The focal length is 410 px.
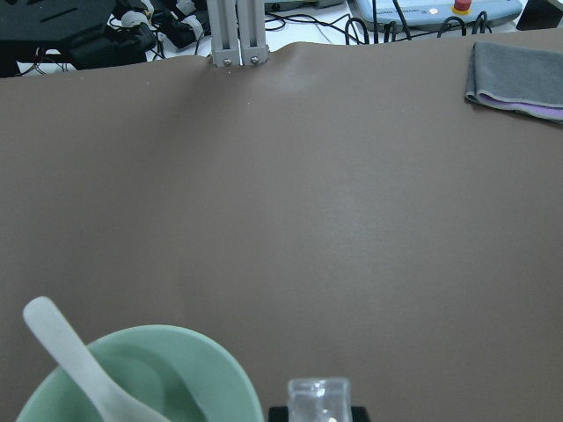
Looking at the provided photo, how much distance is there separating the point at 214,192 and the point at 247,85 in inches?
6.52

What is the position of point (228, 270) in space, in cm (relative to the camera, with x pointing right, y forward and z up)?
(-4.5, 33.4, -5.0)

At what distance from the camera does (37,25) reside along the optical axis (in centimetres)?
53.5

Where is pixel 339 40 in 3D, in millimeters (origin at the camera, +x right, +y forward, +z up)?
(105, 744, 311)

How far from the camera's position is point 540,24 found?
2.436 feet

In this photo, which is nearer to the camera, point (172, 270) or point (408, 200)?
point (172, 270)

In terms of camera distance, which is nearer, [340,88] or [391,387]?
[391,387]

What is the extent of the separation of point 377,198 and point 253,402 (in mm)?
223

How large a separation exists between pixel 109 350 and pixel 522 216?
35.1cm

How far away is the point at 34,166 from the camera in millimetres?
406

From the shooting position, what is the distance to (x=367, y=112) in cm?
45.3

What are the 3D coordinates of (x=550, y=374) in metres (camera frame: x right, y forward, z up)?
(0.187, 0.282, -0.115)

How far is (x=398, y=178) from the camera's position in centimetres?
39.3

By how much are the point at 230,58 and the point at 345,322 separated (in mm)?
346

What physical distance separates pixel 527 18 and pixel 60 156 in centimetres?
82.1

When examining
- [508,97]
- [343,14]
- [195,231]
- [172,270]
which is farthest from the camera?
[343,14]

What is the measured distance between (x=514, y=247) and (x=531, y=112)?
0.606 ft

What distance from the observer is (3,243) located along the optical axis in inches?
13.81

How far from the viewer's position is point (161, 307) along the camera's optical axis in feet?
1.034

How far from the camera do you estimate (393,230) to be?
0.357 meters

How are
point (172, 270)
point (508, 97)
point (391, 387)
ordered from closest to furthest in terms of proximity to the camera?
point (391, 387)
point (172, 270)
point (508, 97)

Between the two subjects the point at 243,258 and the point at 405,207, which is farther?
the point at 405,207

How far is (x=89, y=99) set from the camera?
46.9 centimetres
